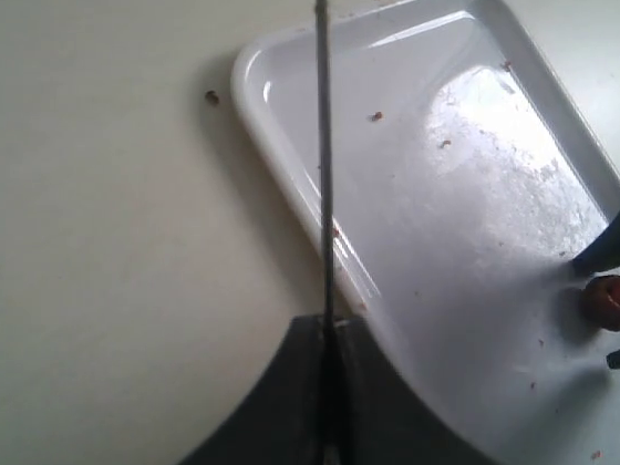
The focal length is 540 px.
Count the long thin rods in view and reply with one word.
One
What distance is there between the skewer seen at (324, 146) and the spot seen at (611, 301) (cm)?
15.5 centimetres
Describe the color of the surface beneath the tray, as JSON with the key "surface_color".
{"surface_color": "beige"}
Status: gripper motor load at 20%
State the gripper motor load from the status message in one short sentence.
The gripper motor load is 20%.
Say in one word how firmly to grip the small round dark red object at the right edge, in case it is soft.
Gently
